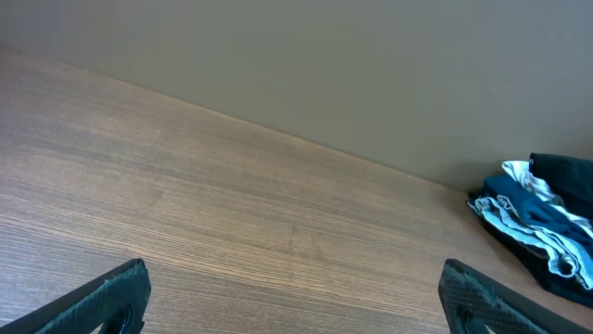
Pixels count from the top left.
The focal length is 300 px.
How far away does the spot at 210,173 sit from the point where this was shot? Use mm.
Somewhere near 421 millimeters.
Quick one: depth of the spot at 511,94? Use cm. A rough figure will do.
The spot at 511,94 sits about 60 centimeters away.
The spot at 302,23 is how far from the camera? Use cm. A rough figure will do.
Around 52 centimeters.
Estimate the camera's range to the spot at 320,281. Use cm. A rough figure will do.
The camera is 33 centimeters from the spot at 320,281.
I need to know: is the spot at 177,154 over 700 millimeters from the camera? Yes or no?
No.
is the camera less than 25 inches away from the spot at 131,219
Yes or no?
Yes.
